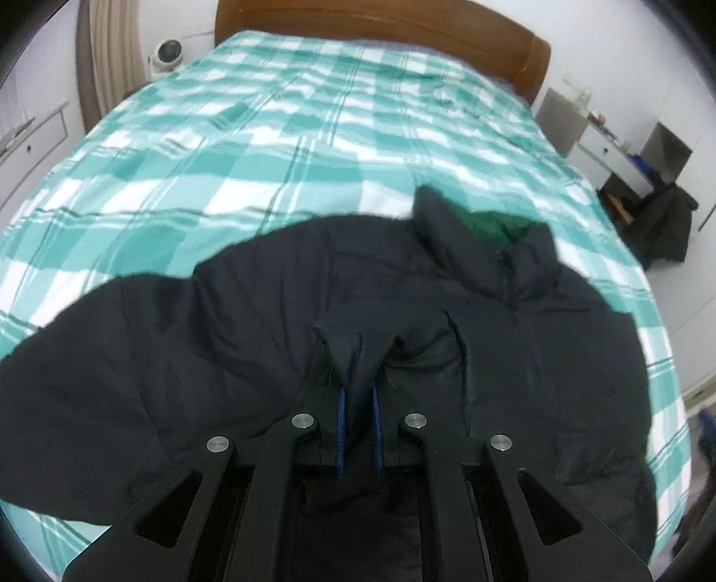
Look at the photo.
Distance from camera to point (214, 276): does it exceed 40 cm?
no

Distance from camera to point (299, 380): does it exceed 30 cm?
no

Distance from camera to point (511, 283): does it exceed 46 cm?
no

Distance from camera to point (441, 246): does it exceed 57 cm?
no

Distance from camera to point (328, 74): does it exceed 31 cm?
yes

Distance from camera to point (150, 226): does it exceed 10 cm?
yes

